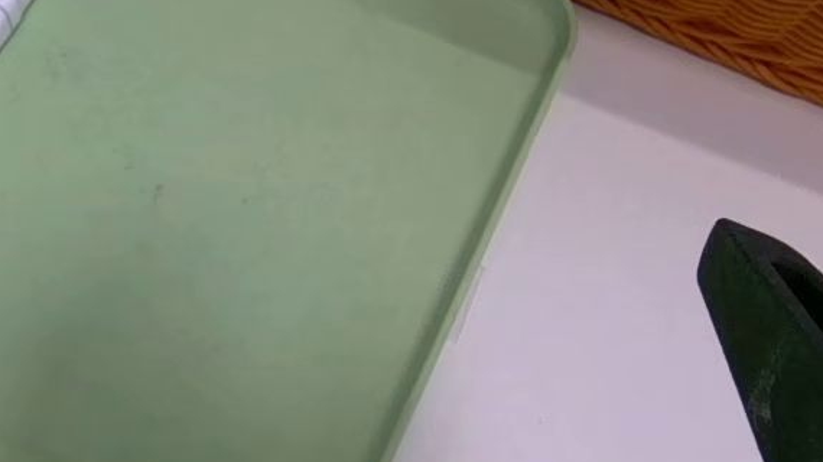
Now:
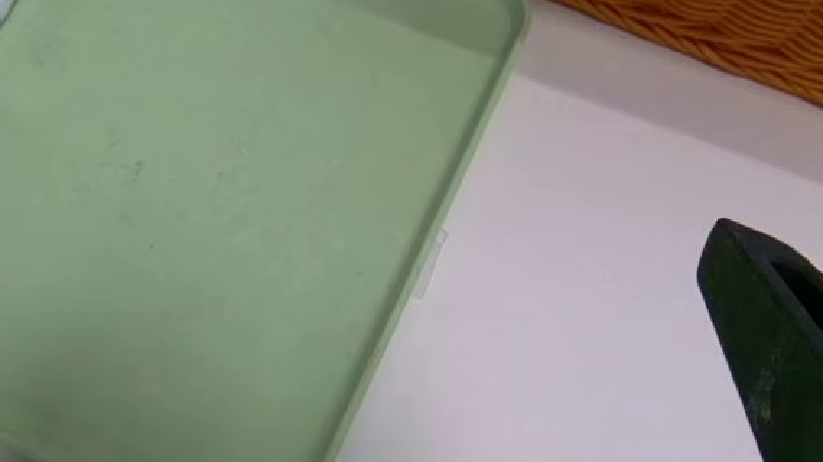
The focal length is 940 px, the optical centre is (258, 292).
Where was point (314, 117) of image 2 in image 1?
[344, 139]
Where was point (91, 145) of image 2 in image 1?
[108, 167]
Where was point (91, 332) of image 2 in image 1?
[107, 374]
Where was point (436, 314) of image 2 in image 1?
[472, 357]
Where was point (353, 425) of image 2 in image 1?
out of view
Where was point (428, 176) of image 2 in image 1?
[465, 206]
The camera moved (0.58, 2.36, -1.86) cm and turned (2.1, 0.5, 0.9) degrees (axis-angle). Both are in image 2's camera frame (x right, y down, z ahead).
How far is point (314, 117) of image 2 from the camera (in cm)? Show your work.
In image 1: (344, 139)
Lens distortion: small
Without the rotation = (344, 139) rotated by (-2.1, -0.5, -0.9) degrees = (333, 173)
Disparity in y = 173 - 117 = 56 px
Pixels from centre = 173 - 292 = -119 px
Depth = (focal length × move down - pixels from centre × move ahead) / disparity = (940 × 2.36 - (-119) × (-1.86)) / 56 = (2218.4 - 221.34) / 56 = 1997.06 / 56 = 35.7 cm
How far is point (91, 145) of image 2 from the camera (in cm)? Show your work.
In image 1: (108, 167)
Lens distortion: small
Without the rotation = (108, 167) rotated by (-2.1, -0.5, -0.9) degrees = (99, 204)
Disparity in y = 204 - 145 = 59 px
Pixels from centre = 204 - 292 = -88 px
Depth = (focal length × move down - pixels from centre × move ahead) / disparity = (940 × 2.36 - (-88) × (-1.86)) / 59 = (2218.4 - 163.68) / 59 = 2054.72 / 59 = 34.8 cm
